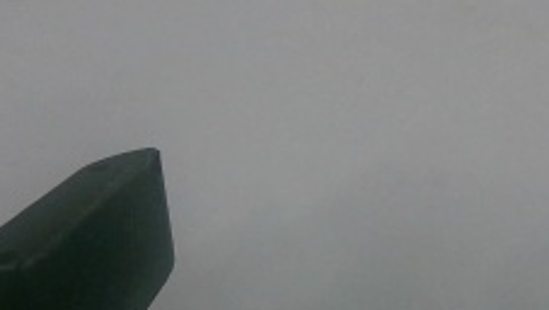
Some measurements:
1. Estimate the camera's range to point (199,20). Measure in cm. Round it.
Roughly 23 cm.
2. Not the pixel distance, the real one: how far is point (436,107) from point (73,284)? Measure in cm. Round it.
Straight line: 14 cm.
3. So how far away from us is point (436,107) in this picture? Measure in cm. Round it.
The camera is 18 cm from point (436,107).
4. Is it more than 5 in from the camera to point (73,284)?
no
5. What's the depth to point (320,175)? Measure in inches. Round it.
It's roughly 7 in from the lens.
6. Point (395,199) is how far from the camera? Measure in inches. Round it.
Point (395,199) sits about 6 in away.
